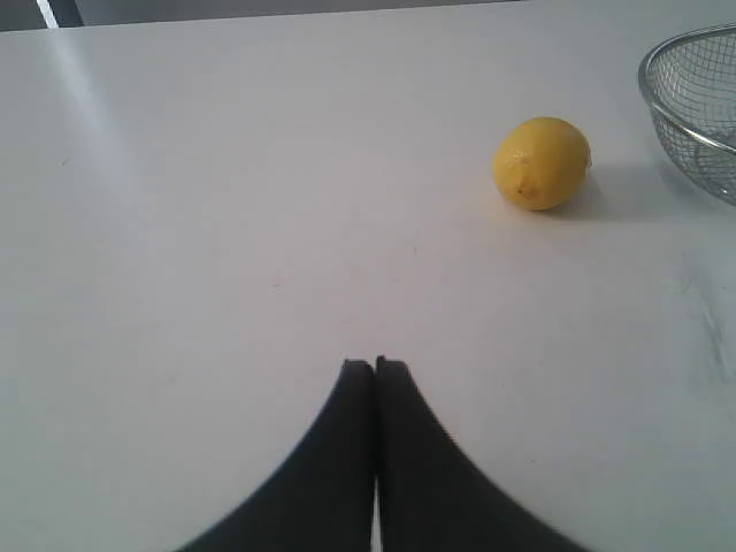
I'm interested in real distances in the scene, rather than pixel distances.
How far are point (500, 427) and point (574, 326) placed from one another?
7.6 cm

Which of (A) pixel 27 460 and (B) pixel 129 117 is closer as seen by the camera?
(A) pixel 27 460

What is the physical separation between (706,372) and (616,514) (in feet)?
0.30

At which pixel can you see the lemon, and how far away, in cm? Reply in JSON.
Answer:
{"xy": [542, 162], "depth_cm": 33.6}

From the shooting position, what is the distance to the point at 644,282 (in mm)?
317

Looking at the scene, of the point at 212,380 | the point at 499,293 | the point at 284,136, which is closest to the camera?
the point at 212,380

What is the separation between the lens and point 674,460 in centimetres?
23.8

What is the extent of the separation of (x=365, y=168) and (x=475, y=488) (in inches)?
13.98

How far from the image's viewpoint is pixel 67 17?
0.75 metres

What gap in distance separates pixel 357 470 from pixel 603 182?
1.187 feet

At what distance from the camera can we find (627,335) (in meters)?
0.29

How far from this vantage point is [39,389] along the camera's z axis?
0.902ft

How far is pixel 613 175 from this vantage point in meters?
0.40

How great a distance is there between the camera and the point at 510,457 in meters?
0.24

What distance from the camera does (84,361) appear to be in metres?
0.29

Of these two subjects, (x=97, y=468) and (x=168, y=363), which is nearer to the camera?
(x=97, y=468)

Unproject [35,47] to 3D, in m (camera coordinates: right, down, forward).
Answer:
(-0.363, -0.222, 0.627)

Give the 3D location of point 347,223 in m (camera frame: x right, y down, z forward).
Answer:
(-0.012, -0.017, 0.367)
